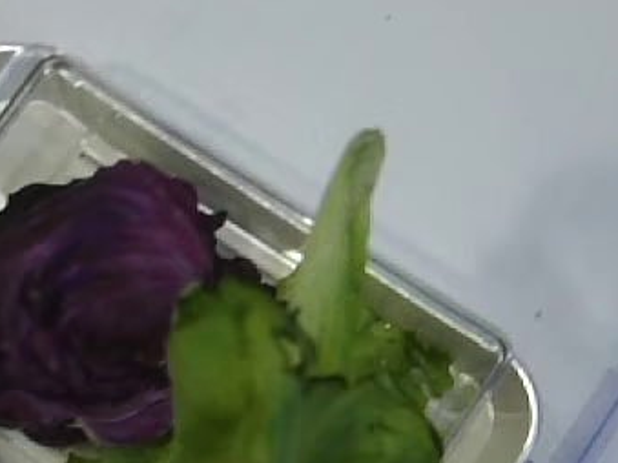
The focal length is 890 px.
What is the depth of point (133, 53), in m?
0.363
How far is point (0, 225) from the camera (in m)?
0.326
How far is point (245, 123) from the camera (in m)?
0.358
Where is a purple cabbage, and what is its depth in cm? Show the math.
Position in the image: (44, 343)
Edge pixels: (17, 427), (161, 171)
Span in pixels = sqrt((161 - 17)^2 + (427 - 171)^2) = 294 px
Physical span ≈ 10.4 cm
Depth = focal length * physical span / span in pixels = 890 * 10.4 / 294 = 31.5 cm
